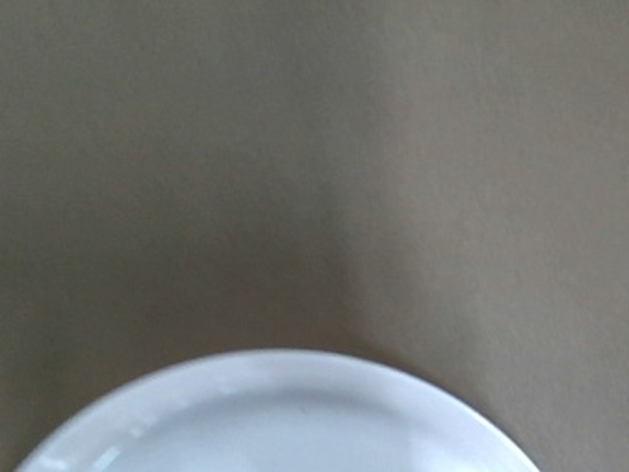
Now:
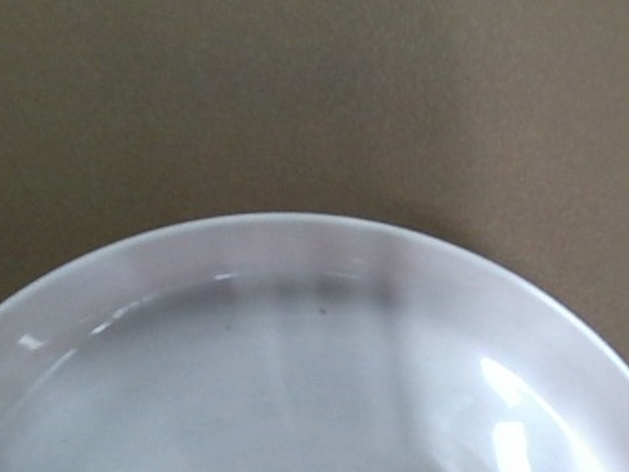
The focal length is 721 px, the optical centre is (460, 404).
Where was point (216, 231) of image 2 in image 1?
[226, 363]
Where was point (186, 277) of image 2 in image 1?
[204, 393]
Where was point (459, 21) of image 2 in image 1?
[404, 196]
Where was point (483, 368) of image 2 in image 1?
[423, 455]
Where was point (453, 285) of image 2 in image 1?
[399, 396]
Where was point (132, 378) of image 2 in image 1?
[164, 465]
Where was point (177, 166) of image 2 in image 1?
[195, 307]
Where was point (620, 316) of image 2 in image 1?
[529, 411]
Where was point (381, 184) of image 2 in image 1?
[347, 317]
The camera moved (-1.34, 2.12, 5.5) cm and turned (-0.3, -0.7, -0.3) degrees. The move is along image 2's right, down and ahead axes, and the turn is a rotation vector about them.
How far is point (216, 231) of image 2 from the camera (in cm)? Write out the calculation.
Same point in image 1: (226, 363)
Lens distortion: small
With the camera's turn undone = (226, 363) rotated by (0.3, 0.7, 0.3) degrees = (236, 358)
Disparity in y = 358 − 231 = 127 px
Pixels from centre = 358 − 404 = -46 px
Depth = (focal length × move down − pixels from centre × move ahead) ÷ disparity = (721 × 2.12 − (-46) × 5.5) ÷ 127 = (1528.52 − (-253)) ÷ 127 = 1781.52 ÷ 127 = 14.0 cm
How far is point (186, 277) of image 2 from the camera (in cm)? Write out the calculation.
Same point in image 1: (204, 393)
Lens distortion: small
With the camera's turn undone = (204, 393) rotated by (0.3, 0.7, 0.3) degrees = (214, 388)
Disparity in y = 388 − 277 = 111 px
Pixels from centre = 388 − 404 = -16 px
Depth = (focal length × move down − pixels from centre × move ahead) ÷ disparity = (721 × 2.12 − (-16) × 5.5) ÷ 111 = (1528.52 − (-88)) ÷ 111 = 1616.52 ÷ 111 = 14.6 cm
